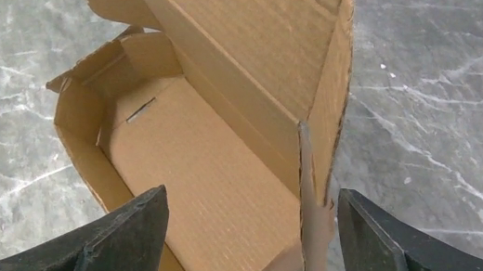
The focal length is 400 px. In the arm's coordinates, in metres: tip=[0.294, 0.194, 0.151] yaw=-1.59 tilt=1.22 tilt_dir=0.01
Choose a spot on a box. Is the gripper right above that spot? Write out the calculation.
Box: at (180, 118)
Going straight down, the gripper lands at: (278, 243)
Error right in the image ≈ -0.076 m
Error up in the image ≈ 0.098 m
Image right, in the arm's axes = (cos(yaw), sin(yaw)) = (cos(-1.59), sin(-1.59)) = (-0.019, -1.000)
Image up, in the arm's axes = (-sin(yaw), cos(yaw)) = (1.000, -0.019)
Move = error right * image right + error up * image up = -0.076 * (-0.019, -1.000) + 0.098 * (1.000, -0.019) = (0.099, 0.074) m
New position = tip + move = (0.294, 0.194) + (0.099, 0.074) = (0.393, 0.268) m
Length of the move = sqrt(0.099^2 + 0.074^2) = 0.124 m
Lined up (within 0.02 m)? 0.124 >= 0.02, so no
